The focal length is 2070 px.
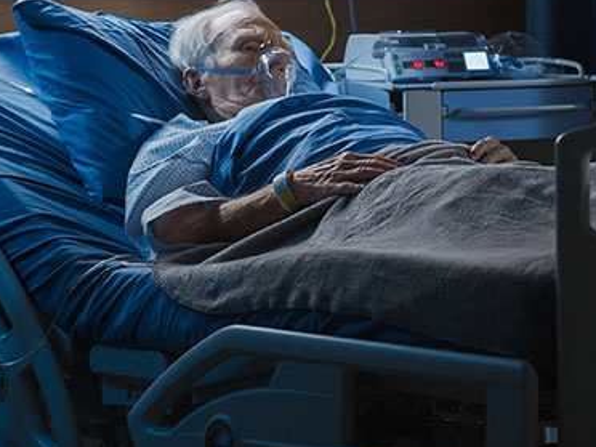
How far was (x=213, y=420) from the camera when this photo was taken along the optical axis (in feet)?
9.05

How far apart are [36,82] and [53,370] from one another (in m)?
0.80

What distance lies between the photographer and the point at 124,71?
3751mm

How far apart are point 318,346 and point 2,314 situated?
0.95m

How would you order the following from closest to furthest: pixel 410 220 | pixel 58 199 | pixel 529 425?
pixel 529 425 → pixel 410 220 → pixel 58 199

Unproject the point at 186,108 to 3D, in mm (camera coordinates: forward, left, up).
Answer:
(3826, 204, 212)

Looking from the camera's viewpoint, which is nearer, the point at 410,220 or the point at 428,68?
the point at 410,220

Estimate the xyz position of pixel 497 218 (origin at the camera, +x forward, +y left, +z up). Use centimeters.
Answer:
(272, -26, 1)

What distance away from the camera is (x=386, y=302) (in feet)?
8.44

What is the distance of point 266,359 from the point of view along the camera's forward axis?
2707 millimetres

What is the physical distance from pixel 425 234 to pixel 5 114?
47.4 inches

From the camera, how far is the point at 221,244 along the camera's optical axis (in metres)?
3.18

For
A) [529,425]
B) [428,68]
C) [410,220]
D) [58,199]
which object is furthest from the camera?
[428,68]

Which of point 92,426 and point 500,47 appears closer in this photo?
point 92,426

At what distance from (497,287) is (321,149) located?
0.90 metres

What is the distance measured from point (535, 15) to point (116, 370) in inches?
76.7

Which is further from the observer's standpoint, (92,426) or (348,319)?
(92,426)

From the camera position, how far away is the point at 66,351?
3.21 m

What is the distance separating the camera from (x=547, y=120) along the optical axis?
4.35 meters

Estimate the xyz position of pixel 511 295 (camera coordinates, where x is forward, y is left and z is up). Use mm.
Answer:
(2432, -252, -85)

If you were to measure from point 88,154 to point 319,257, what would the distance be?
40.3 inches

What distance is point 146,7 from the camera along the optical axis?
4.50 metres

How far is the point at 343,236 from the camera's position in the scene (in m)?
2.86
